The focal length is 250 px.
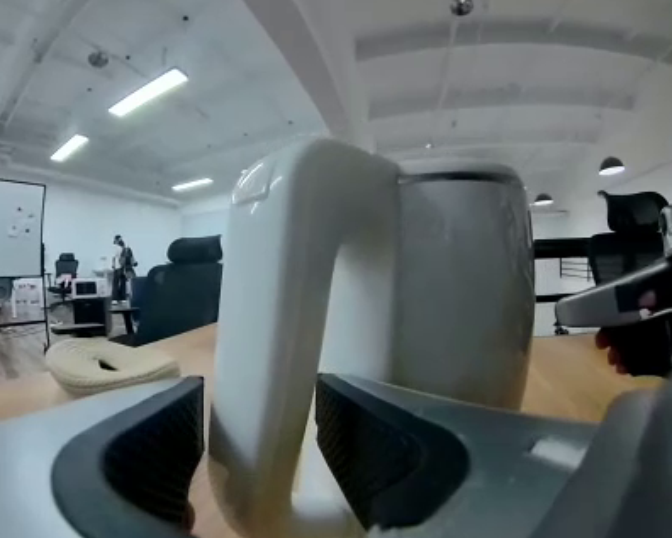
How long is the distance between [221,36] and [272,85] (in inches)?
48.75

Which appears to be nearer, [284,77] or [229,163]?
[284,77]

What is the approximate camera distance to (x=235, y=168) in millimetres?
5777

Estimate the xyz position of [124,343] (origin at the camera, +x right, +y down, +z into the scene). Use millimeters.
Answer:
(-1132, 449, 1087)

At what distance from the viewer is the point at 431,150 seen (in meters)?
5.459

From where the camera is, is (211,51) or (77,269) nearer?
(211,51)

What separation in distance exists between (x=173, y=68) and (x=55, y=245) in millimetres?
4554

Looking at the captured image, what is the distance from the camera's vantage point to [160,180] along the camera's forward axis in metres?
5.257

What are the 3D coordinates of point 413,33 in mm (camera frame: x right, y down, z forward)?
(1165, -2904, 2568)

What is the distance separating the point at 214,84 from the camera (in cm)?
300.2

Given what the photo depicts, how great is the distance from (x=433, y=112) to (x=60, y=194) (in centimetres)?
752.6

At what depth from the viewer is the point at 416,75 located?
3.370 meters

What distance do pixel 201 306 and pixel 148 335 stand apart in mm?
305

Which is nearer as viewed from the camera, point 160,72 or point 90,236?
point 160,72

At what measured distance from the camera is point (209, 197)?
5807 mm

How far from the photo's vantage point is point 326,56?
4.476ft

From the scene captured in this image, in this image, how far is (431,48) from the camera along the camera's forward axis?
2681 millimetres
